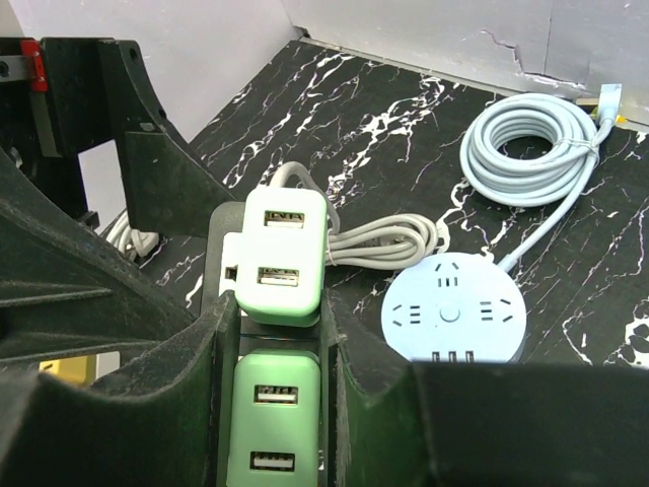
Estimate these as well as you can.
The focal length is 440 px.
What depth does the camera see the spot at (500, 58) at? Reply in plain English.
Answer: The camera is separated from the spot at (500, 58) by 0.481 meters.
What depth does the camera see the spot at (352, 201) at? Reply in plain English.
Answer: The camera is separated from the spot at (352, 201) by 0.472 meters.
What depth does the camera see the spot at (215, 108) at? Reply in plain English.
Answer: The camera is separated from the spot at (215, 108) by 0.648 meters.
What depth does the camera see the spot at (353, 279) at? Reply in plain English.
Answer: The camera is separated from the spot at (353, 279) by 0.423 meters.
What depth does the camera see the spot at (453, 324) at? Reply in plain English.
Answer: The camera is separated from the spot at (453, 324) by 0.340 meters.
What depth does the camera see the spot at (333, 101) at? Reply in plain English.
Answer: The camera is separated from the spot at (333, 101) by 0.568 meters.
